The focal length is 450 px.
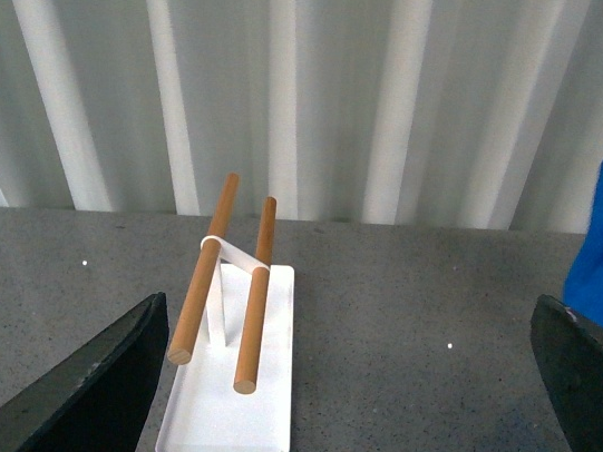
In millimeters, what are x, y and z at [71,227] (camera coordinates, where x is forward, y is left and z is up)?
(633, 327, -2)

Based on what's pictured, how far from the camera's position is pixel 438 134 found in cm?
60.6

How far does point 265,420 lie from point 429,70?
0.436 m

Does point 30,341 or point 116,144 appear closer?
point 30,341

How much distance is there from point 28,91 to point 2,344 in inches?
13.75

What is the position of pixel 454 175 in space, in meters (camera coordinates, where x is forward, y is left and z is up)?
(0.654, -0.226, 0.075)

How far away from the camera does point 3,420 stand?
6.2 centimetres

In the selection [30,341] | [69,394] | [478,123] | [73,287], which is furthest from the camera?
[478,123]

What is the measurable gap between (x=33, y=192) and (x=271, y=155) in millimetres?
385

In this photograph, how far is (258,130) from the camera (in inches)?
25.05

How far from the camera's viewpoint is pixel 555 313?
0.299ft

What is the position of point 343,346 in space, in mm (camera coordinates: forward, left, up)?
(465, -44, -126)

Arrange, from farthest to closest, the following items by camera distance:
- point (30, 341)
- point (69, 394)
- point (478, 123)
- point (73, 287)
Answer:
point (478, 123), point (73, 287), point (30, 341), point (69, 394)

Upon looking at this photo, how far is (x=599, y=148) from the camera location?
59.6cm

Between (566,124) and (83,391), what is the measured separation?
0.690 m

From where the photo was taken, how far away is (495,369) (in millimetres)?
446

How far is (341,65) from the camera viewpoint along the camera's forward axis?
1.829ft

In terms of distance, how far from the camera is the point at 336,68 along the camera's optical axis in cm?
55.5

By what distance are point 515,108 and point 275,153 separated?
320 millimetres

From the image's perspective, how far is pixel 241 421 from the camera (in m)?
0.386

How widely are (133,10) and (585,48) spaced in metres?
0.565

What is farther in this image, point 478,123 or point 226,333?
point 478,123

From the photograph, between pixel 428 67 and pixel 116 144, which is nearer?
pixel 428 67
